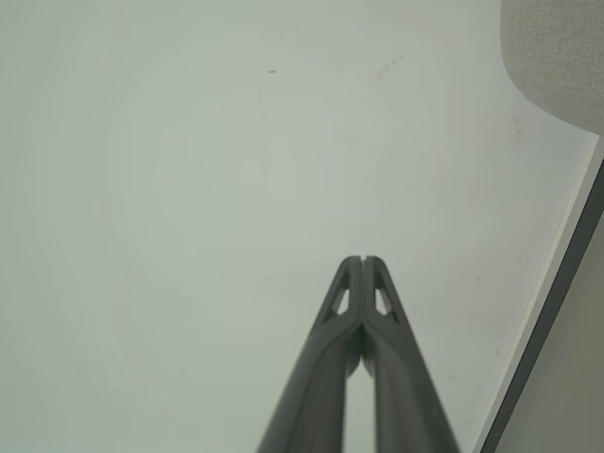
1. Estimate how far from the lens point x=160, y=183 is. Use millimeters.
about 643 mm
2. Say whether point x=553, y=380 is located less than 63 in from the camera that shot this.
yes
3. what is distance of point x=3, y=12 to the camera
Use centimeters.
about 55.1 cm
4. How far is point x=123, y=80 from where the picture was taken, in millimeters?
about 579 mm
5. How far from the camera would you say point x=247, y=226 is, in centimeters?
about 66.0 cm
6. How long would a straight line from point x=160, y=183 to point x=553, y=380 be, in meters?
about 0.865 m
